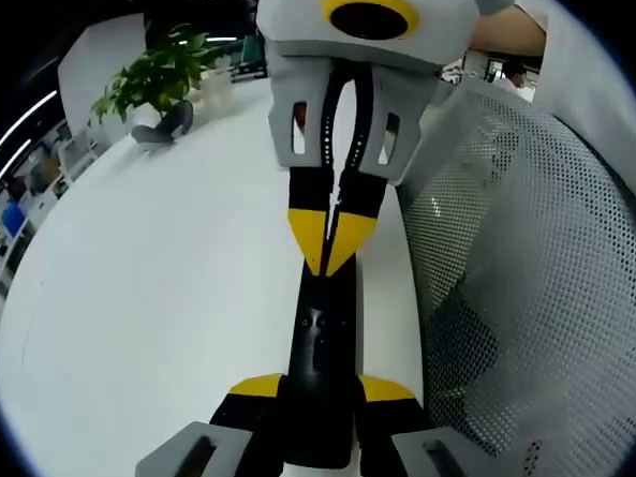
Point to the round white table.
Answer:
(151,298)

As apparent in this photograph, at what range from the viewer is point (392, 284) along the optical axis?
16.1 centimetres

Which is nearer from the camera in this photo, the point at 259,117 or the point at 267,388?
the point at 267,388

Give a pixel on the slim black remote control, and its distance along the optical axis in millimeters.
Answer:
(324, 362), 109 millimeters

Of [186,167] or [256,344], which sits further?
[186,167]

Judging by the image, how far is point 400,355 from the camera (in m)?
0.124

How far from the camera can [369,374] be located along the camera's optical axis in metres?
0.118

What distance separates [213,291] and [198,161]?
0.869 ft

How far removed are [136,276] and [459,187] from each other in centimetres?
32.3

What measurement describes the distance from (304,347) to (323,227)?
0.224 ft

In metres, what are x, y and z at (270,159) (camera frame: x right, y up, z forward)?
(-0.066, 0.113, 0.302)

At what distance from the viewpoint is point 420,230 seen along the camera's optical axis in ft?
0.697

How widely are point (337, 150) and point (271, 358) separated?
0.282 m

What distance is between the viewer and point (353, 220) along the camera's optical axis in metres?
0.122

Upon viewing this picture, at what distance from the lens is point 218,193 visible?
25.4 centimetres

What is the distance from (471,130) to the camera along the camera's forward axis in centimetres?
15.9

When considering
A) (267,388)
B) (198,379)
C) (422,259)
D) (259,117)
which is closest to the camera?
(267,388)

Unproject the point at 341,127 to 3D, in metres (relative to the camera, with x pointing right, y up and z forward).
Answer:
(0.042, 0.211, 0.388)

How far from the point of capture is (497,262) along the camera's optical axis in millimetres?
129
